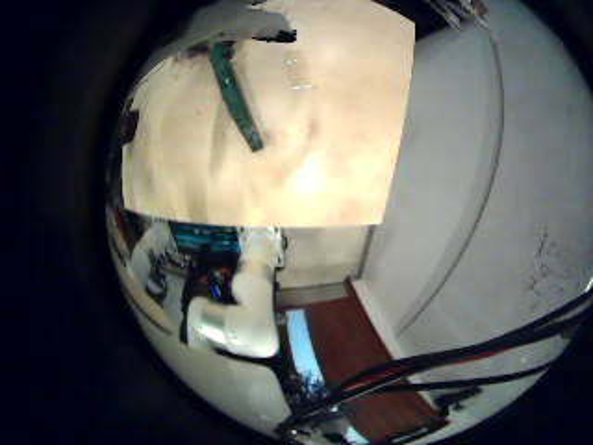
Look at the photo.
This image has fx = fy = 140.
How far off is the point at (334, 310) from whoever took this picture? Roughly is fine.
The camera is 1.23 m from the point at (334, 310).
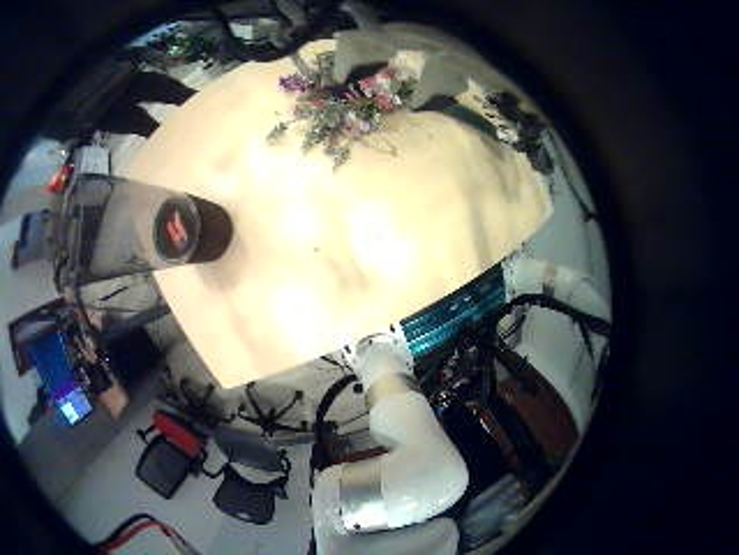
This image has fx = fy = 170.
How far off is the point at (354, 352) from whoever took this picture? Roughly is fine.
The camera is 0.36 m from the point at (354, 352).
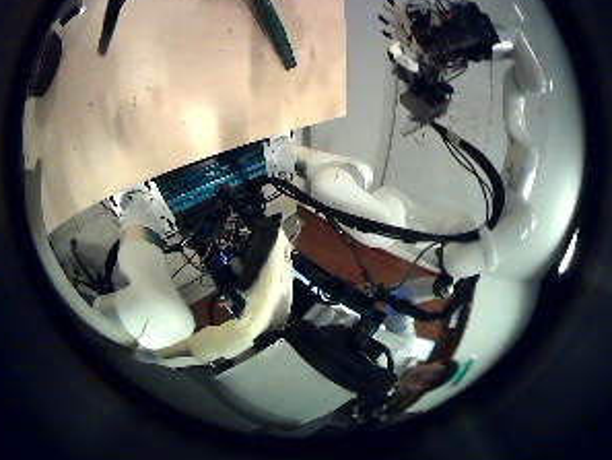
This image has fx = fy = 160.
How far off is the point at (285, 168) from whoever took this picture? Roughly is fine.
The camera is 0.44 m from the point at (285, 168).
